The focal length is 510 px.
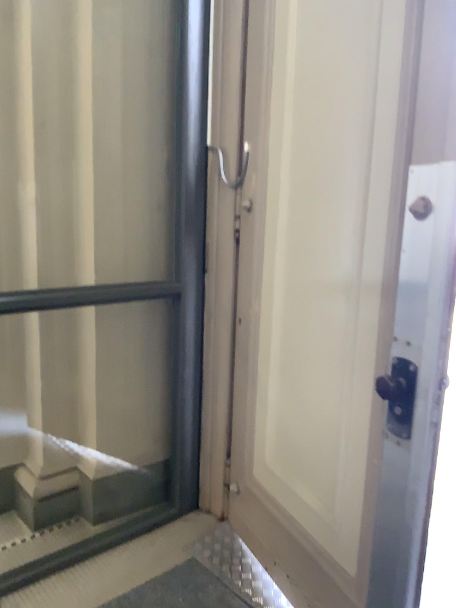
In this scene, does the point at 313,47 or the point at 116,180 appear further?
the point at 116,180

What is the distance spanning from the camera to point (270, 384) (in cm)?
205

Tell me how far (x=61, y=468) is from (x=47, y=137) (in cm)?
152

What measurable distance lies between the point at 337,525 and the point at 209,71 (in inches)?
73.4

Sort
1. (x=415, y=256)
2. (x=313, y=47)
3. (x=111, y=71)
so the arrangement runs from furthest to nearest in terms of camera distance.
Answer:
1. (x=111, y=71)
2. (x=313, y=47)
3. (x=415, y=256)

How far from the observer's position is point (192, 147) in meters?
2.23

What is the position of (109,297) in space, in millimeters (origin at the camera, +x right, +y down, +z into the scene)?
(-486, -22, 2090)

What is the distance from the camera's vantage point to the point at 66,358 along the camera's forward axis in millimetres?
2451

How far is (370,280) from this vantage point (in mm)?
1493

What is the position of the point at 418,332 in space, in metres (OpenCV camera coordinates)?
(0.48, 0.08, 1.31)

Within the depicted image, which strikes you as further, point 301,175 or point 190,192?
point 190,192

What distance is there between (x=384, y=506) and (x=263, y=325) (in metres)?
0.82

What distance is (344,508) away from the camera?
1639mm

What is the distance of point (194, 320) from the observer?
93.3 inches

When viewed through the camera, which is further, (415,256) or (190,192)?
(190,192)

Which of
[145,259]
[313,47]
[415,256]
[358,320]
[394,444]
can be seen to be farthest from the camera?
[145,259]

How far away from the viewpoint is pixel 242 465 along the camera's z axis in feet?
7.58

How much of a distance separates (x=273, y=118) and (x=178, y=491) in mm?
1786

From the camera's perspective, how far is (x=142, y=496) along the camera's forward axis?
2.60 metres

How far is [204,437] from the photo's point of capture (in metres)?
2.55

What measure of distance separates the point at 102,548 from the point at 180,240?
1.40 metres

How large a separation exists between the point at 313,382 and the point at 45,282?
129 cm

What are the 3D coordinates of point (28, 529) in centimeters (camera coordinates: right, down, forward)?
(-93, 106, 239)
